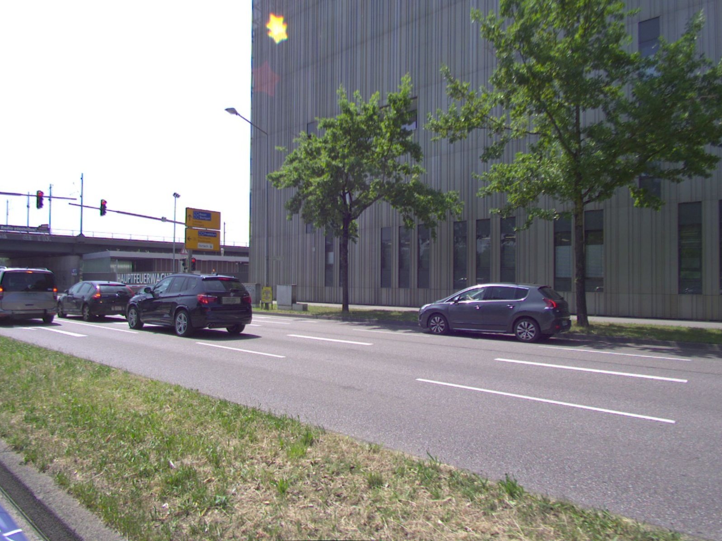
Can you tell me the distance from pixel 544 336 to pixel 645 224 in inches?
446

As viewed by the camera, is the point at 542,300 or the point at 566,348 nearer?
the point at 566,348

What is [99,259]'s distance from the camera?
53513 millimetres

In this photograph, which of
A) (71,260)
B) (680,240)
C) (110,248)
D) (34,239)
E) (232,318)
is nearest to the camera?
(232,318)

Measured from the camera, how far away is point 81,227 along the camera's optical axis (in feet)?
188

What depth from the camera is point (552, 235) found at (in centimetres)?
2217

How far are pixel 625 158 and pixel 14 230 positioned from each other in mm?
62947

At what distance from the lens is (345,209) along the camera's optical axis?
21105 mm

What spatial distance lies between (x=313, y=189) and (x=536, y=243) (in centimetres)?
1113

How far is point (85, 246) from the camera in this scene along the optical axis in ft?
197

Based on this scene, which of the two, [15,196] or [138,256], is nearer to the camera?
[15,196]

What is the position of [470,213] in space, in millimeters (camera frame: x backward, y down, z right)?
(-24604, -2974, 5871)

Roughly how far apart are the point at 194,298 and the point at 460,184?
17597mm

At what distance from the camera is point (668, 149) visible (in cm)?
1508

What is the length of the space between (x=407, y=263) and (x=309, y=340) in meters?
16.5

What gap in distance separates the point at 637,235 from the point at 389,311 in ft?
37.6

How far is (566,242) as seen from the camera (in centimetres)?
2655

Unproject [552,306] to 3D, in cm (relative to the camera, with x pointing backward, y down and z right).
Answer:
(-1203, 91, 493)

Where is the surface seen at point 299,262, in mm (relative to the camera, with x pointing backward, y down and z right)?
(-32448, -596, -4464)

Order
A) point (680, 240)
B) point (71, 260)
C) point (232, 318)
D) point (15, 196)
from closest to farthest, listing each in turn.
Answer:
point (232, 318) → point (680, 240) → point (15, 196) → point (71, 260)

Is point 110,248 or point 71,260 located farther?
point 110,248

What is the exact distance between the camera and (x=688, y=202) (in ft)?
62.6

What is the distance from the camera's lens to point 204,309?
10950 millimetres
